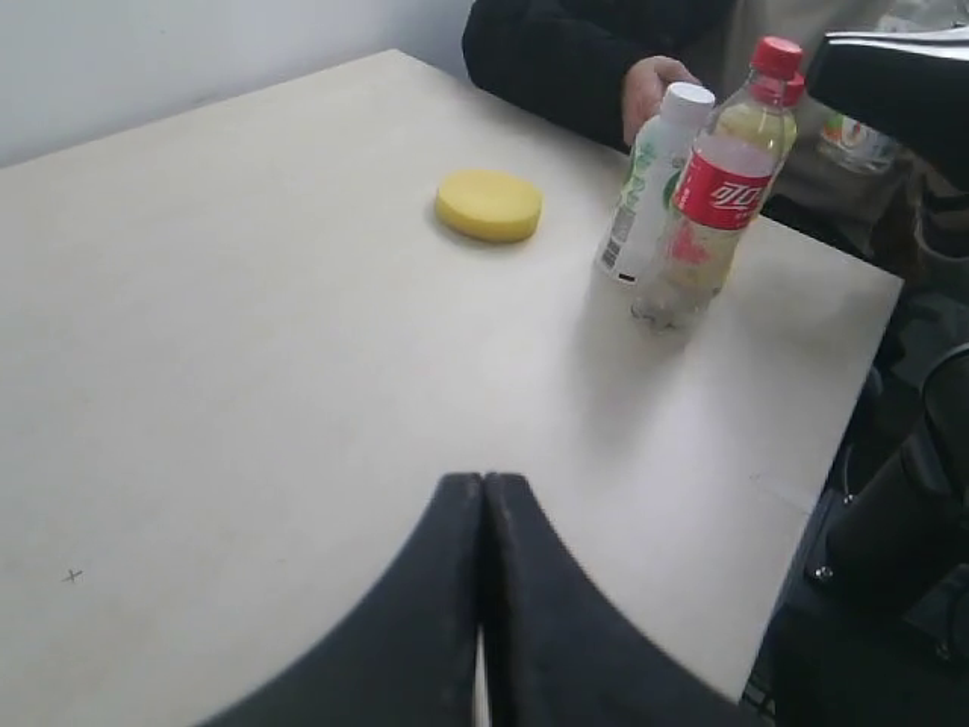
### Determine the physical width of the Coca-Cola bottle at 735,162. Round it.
6 cm.

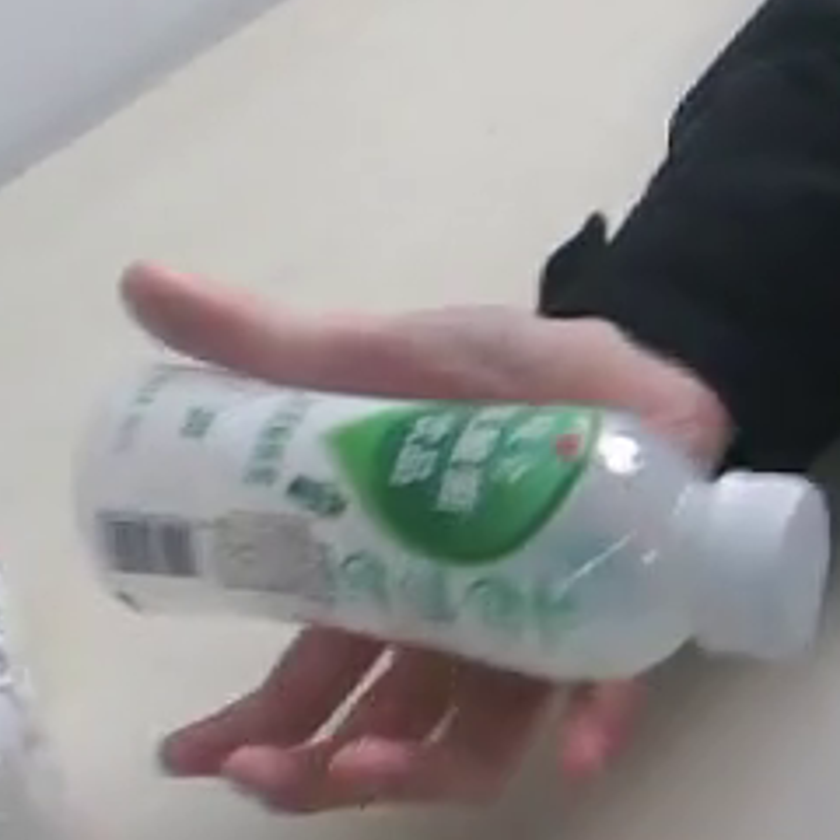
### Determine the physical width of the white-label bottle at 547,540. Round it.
5 cm.

